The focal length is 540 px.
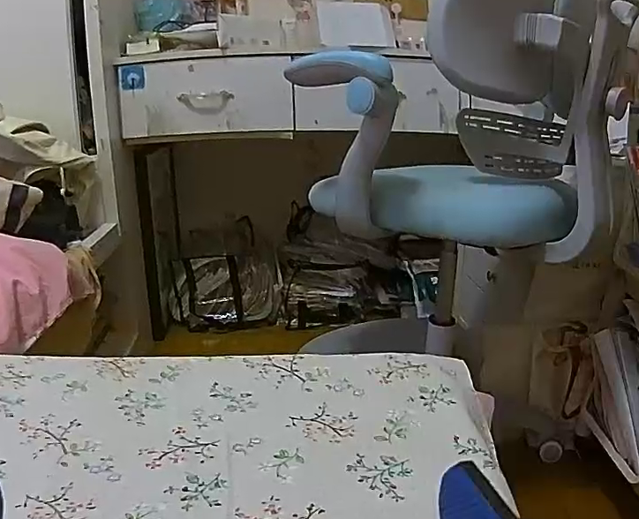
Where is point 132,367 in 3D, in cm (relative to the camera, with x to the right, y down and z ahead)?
(-17.9, 10.3, 49.4)

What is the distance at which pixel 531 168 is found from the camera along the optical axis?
0.741m

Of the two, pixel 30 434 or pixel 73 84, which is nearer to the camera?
pixel 30 434

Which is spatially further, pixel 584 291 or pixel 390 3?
pixel 390 3

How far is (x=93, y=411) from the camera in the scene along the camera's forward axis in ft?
1.373

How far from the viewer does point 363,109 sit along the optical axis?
0.655 m

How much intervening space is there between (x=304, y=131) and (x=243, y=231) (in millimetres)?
565

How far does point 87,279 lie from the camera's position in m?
0.893

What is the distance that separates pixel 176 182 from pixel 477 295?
41.13 inches

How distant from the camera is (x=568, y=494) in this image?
909 mm

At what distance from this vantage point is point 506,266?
1.056 m

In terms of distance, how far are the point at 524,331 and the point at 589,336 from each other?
133 mm

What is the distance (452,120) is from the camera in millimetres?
1289

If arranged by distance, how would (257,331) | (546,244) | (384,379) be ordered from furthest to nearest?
(257,331) → (546,244) → (384,379)

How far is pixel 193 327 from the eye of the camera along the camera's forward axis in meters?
1.552

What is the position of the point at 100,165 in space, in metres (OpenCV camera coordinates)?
(-0.491, -0.224, 1.158)

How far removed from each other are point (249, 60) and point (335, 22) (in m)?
0.541

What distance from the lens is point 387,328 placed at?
1191 mm

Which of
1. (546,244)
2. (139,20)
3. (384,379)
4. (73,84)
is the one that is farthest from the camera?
(139,20)

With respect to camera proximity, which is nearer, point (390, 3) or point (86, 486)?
point (86, 486)

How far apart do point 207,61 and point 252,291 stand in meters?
0.682

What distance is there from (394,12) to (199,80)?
2.695ft

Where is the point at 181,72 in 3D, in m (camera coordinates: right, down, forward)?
(-0.308, -0.446, 1.201)
